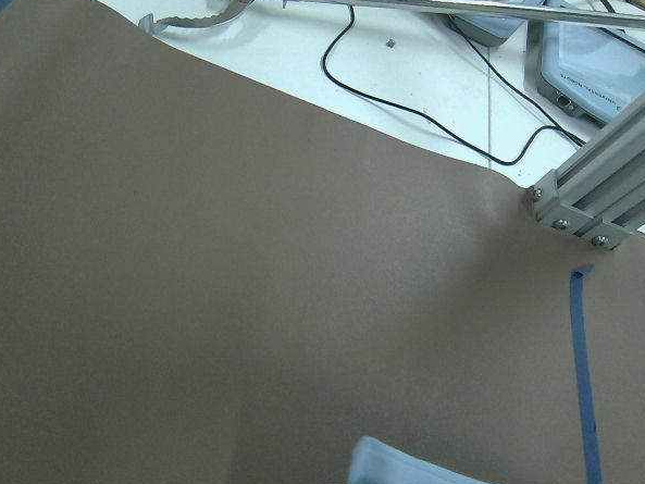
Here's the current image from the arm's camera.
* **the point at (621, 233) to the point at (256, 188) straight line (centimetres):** 24.8
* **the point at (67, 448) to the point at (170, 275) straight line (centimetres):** 8.6
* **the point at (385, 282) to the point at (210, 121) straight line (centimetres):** 14.2
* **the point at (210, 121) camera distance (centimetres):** 30.6
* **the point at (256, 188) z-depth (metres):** 0.292
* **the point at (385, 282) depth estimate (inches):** 11.4
